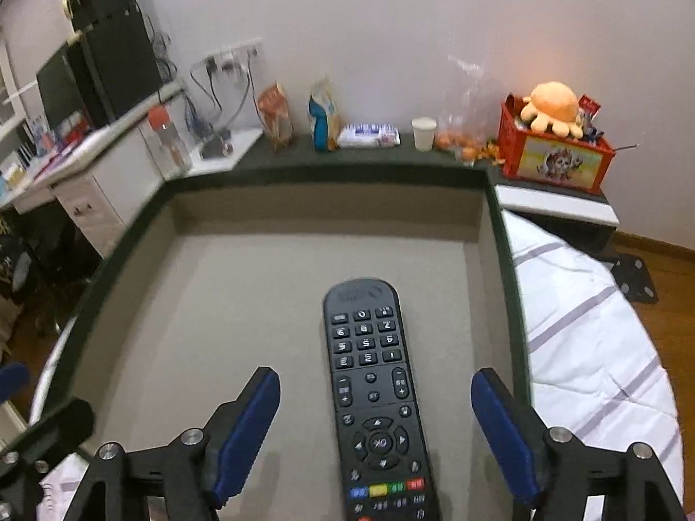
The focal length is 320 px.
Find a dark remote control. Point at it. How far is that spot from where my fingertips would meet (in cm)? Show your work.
Where the fingertips would meet: at (376, 379), depth ≈ 12.9 cm
Dark remote control: at (389, 492), depth ≈ 12.7 cm
Ahead = object depth − fingertip depth = 12.7 − 12.9 = -0.2 cm
Right of the fingertips ≈ 0.6 cm
Down from the fingertips ≈ 5.7 cm
Distance = √(ahead² + right² + down²) = √((-0.2)² + 0.6² + 5.7²) = 5.7 cm
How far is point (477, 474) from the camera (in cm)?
14.0
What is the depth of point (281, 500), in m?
0.14
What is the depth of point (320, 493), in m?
0.14
